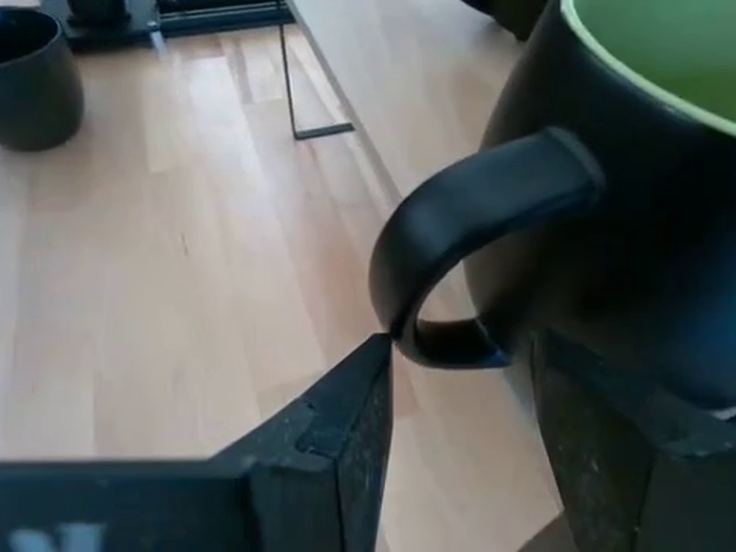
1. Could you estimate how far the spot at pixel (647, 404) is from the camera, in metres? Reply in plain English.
Seen from the camera, the spot at pixel (647, 404) lies at a depth of 0.070 m.
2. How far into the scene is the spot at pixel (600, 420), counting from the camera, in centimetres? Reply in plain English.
In camera coordinates, the spot at pixel (600, 420) has a depth of 7.0 cm.
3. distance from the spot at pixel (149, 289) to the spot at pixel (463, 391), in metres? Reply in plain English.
A straight line from the spot at pixel (149, 289) to the spot at pixel (463, 391) would be 0.235 m long.
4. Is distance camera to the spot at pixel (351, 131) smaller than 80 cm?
yes
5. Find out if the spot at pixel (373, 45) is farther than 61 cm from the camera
no
